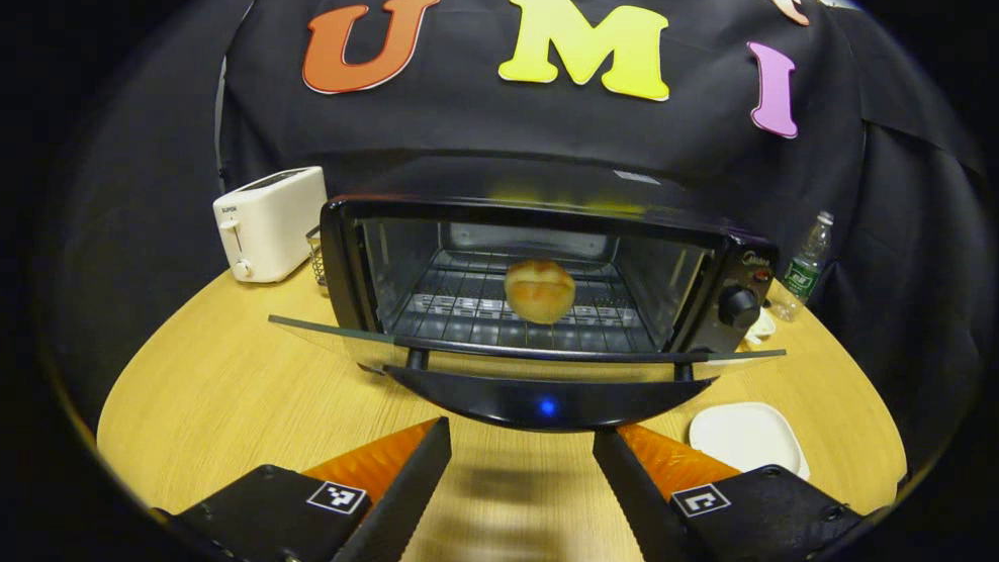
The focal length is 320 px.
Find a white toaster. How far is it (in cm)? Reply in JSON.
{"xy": [269, 221], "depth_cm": 32.7}
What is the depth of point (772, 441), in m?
0.20
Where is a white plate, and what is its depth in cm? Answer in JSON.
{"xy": [746, 437], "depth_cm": 21.5}
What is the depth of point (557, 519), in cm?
16.6
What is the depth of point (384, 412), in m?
0.24
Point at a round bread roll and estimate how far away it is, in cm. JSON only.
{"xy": [540, 290], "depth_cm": 26.6}
